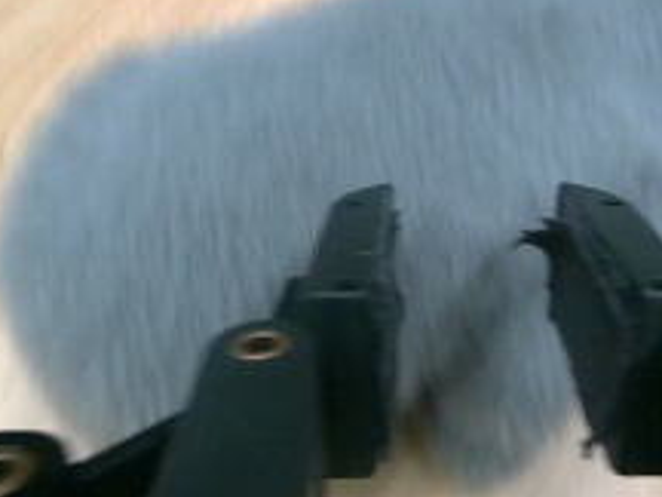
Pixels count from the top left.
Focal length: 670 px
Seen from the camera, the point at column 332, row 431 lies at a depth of 3 in.
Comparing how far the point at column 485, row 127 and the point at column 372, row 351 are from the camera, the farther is the point at column 485, row 127.
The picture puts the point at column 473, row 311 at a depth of 6 in.
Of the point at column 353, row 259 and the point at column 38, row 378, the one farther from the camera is the point at column 38, row 378.
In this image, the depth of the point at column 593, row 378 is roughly 3 in.
